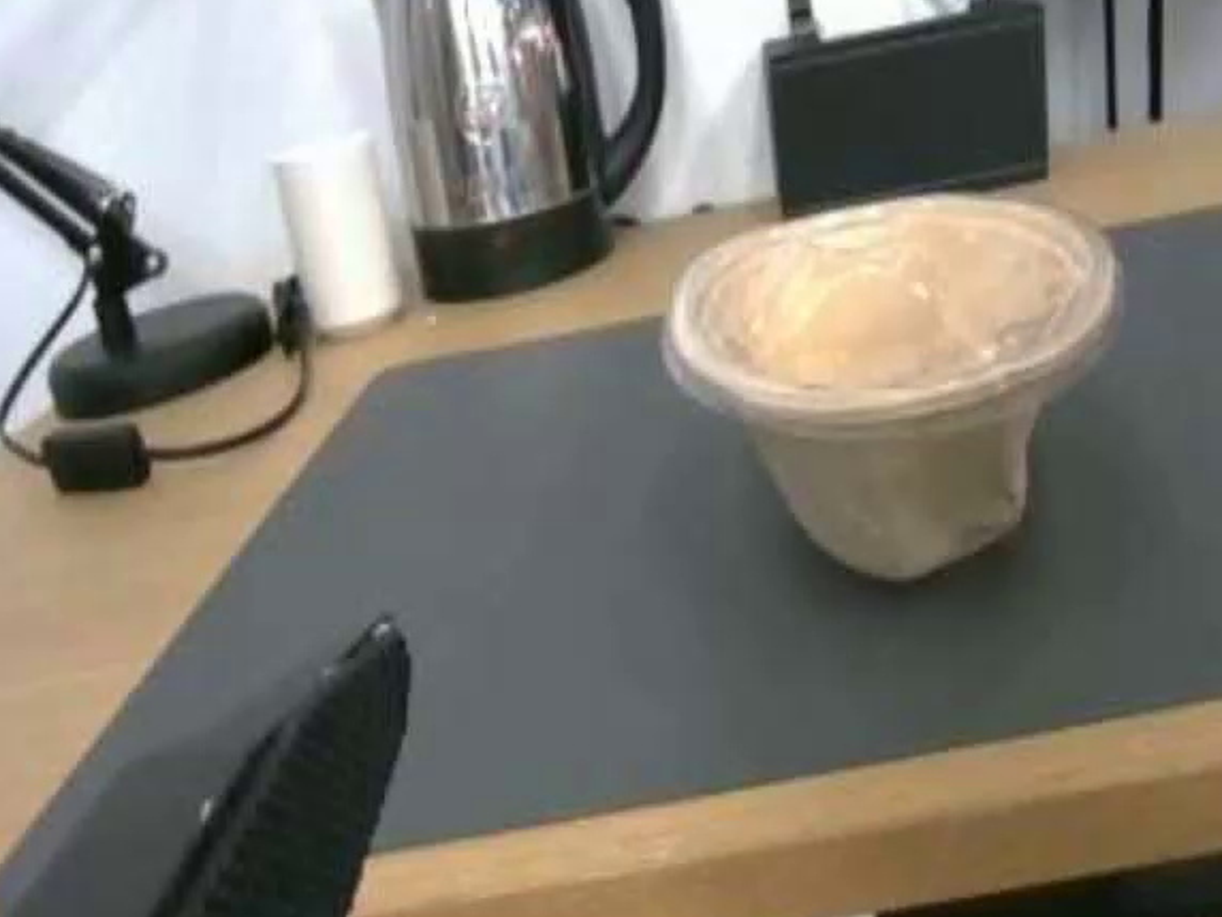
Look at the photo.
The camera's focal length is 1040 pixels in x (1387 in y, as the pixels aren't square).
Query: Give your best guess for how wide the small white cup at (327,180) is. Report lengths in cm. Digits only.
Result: 6.3
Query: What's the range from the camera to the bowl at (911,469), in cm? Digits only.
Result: 30.3
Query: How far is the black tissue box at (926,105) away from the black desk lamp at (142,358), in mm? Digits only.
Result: 543
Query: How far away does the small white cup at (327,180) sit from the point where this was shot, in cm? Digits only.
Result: 68.5
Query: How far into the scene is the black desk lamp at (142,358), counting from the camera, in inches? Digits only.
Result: 26.5
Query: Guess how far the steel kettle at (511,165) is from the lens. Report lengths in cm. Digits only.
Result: 72.2
